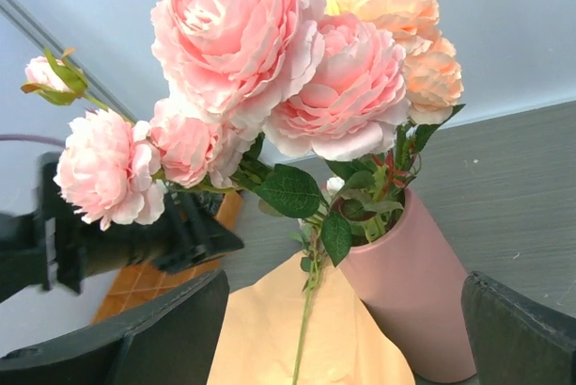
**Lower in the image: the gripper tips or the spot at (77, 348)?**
The spot at (77, 348)

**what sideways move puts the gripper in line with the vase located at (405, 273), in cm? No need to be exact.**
Right: 5 cm

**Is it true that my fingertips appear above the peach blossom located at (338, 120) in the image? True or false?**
False

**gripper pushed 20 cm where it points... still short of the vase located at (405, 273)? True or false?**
False

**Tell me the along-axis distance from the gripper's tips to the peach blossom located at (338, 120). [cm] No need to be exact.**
Around 7 cm

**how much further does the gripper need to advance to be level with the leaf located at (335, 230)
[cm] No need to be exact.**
Around 13 cm

